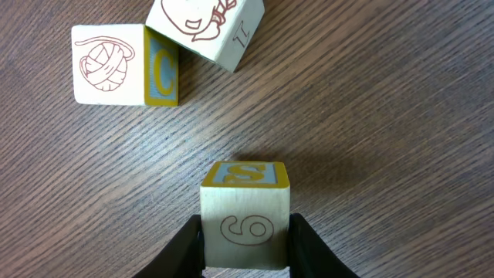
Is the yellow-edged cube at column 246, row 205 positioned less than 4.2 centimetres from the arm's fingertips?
yep
